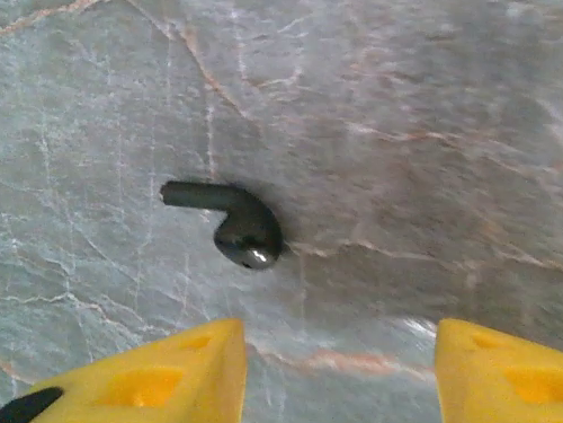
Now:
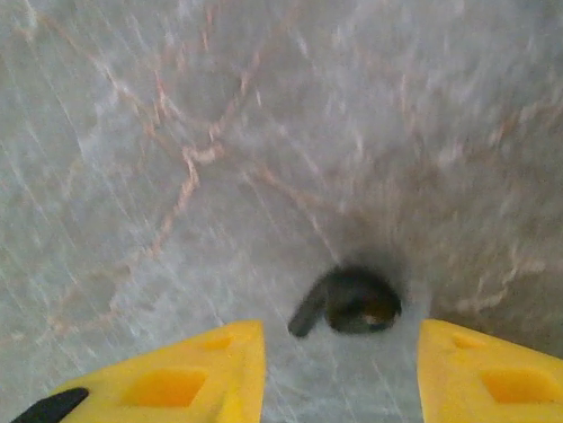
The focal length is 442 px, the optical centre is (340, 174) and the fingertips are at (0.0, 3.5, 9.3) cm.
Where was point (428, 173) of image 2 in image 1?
[336, 131]
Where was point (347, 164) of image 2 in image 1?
[274, 81]
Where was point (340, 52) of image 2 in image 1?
out of view
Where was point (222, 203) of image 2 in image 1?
[123, 36]
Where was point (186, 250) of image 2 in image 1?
[46, 56]
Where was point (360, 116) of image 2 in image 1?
[312, 53]
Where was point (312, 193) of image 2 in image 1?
[224, 85]
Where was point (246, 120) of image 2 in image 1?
out of view
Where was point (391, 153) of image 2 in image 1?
[317, 98]
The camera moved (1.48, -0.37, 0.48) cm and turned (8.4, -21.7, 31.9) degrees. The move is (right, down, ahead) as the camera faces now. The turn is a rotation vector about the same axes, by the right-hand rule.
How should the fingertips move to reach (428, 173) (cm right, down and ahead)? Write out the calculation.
Same point in image 1: (336, 131)
Lens distortion: small
With the camera's turn undone = (336, 131) rotated by (-8.4, 21.7, -31.9) degrees = (496, 154)
Shift in x = 496 - 428 = 68 px
Pixels from centre = 496 - 340 = 156 px
Depth = (focal length × move right - pixels from centre × move ahead) / shift = (442 × 1.48 - 156 × 0.48) / 68 = (654.16 - 74.88) / 68 = 579.28 / 68 = 8.5 cm
Right of the camera = (x - centre x) × depth / focal length = (428 - 340) × 8.5 / 442 = 1.7 cm
Down from the camera = (y - centre y) × depth / focal length = (173 - 174) × 8.5 / 442 = 0.0 cm
From the fingertips = (right, down, depth) - fingertips = (1.7, 0.0, 8.5) - (0.0, 3.5, 9.3) = (1.7, -3.5, -0.8) cm
Between the fingers? no
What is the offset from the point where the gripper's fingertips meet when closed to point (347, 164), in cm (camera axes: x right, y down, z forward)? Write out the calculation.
Same point in image 1: (274, 81)
Lens distortion: small
With the camera's turn undone = (274, 81) rotated by (-8.4, 21.7, -31.9) degrees = (414, 147)
Shift in x = 414 - 347 = 67 px
Pixels from centre = 414 - 340 = 74 px
Depth = (focal length × move right - pixels from centre × move ahead) / shift = (442 × 1.48 - 74 × 0.48) / 67 = (654.16 - 35.52) / 67 = 618.64 / 67 = 9.2 cm
Right of the camera = (x - centre x) × depth / focal length = (347 - 340) × 9.2 / 442 = 0.1 cm
Down from the camera = (y - centre y) × depth / focal length = (164 - 174) × 9.2 / 442 = -0.2 cm
From the fingertips = (right, down, depth) - fingertips = (0.1, -0.2, 9.2) - (0.0, 3.5, 9.3) = (0.1, -3.7, -0.1) cm
Between the fingers? no
